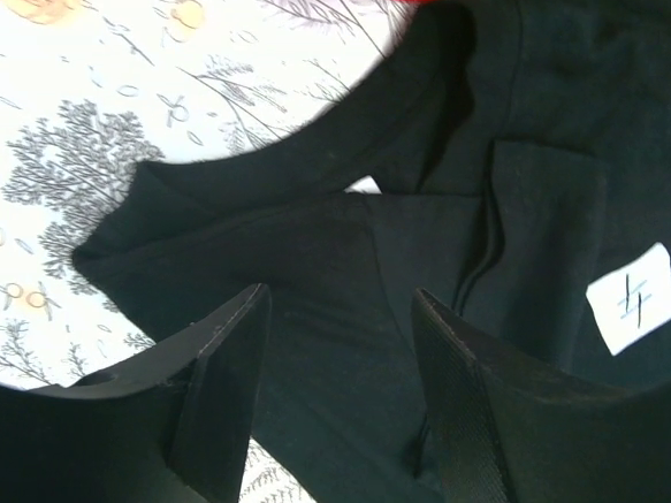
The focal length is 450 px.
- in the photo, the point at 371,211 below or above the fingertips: Above
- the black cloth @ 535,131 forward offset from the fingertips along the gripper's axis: 89 mm
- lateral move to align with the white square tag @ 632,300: Right: 160 mm
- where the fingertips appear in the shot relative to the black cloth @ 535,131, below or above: Below
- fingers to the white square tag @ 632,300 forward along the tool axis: 51 mm
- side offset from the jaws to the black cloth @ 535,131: Right: 90 mm
